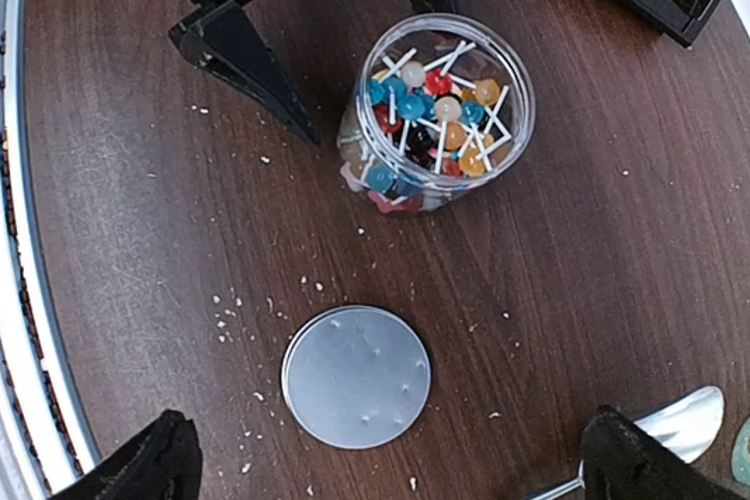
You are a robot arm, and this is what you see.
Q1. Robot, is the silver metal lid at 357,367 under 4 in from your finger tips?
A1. No.

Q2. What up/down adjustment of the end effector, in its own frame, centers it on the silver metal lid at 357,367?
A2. Down: 4.6 in.

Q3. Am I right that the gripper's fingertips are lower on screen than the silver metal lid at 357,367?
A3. Yes.

